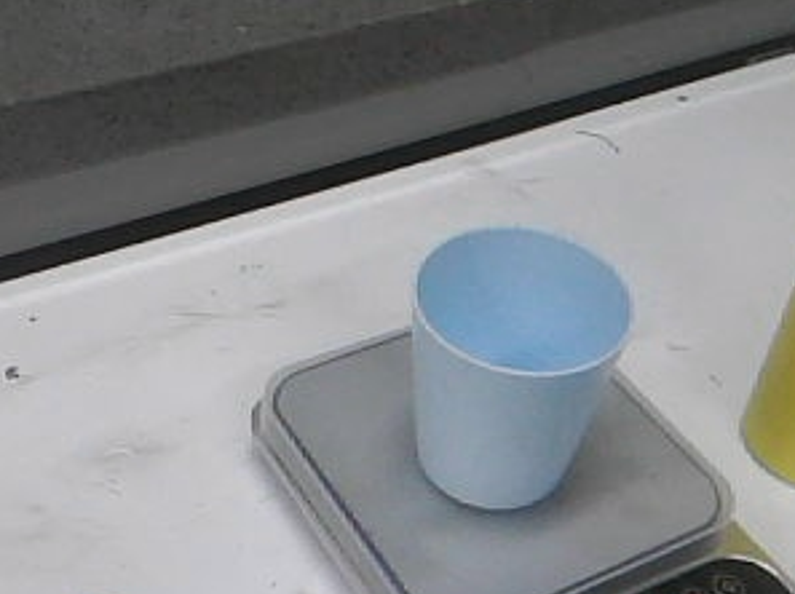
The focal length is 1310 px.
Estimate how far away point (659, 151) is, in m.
0.71
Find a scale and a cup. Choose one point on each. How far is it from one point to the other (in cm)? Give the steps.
Scale: pixel (472, 589), depth ≈ 45.4 cm
Cup: pixel (517, 335), depth ≈ 48.3 cm
Difference across the image ≈ 9.1 cm
Depth difference = 48.3 - 45.4 = 2.9 cm
Total distance = sqrt(difference across the image^2 + depth difference^2) = sqrt(9.1^2 + 2.9^2) = 9.6 cm
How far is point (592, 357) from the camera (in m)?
0.45
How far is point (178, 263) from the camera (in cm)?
62.5
